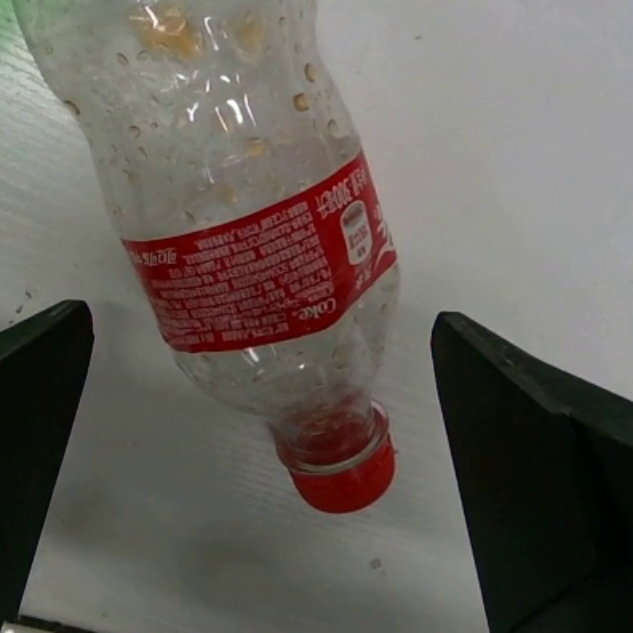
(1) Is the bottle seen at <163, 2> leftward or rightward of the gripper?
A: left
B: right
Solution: A
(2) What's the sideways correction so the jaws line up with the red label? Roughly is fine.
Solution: 3 mm to the right
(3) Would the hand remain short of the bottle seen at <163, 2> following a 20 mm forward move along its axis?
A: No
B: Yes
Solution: B
